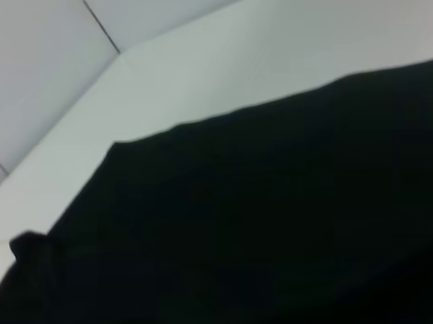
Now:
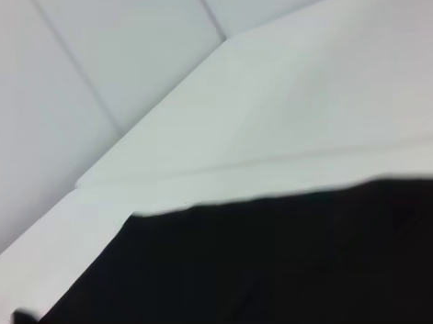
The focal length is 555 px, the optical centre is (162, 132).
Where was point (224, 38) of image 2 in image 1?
[118, 52]
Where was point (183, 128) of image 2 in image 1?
[74, 171]
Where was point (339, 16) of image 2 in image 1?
[241, 30]
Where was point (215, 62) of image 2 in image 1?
[110, 83]
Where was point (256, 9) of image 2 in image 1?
[151, 20]
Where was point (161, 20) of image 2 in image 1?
[44, 37]
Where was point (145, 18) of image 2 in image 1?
[25, 37]
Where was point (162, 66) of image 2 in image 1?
[49, 90]
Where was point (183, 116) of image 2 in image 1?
[74, 154]
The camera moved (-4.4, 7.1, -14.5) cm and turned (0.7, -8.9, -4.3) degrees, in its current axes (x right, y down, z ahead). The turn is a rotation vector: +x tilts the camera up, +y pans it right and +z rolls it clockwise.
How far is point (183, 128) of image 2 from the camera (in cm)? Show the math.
Same point in image 1: (74, 171)
Lens distortion: small
Corrected for the turn = (74, 171) rotated by (-0.7, 8.9, 4.3) degrees = (158, 174)
Parallax in y = 174 - 128 = 46 px
Pixels from centre = 174 - 132 = 42 px
Depth = (focal length × move down - pixels from centre × move ahead) / parallax = (555 × 7.1 - 42 × (-14.5)) / 46 = (3940.5 - (-609)) / 46 = 4549.5 / 46 = 98.9 cm
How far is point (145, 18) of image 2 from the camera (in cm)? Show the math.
Same point in image 1: (25, 37)
Lens distortion: small
Corrected for the turn = (25, 37) rotated by (-0.7, 8.9, 4.3) degrees = (121, 40)
Parallax in x = 121 - 145 = -24 px
Pixels from centre = 121 - 162 = -41 px
Depth = (focal length × move right - pixels from centre × move ahead) / parallax = (555 × (-4.4) - (-41) × (-14.5)) / (-24) = (-2442 - 594.5) / (-24) = -3036.5 / (-24) = 126.5 cm
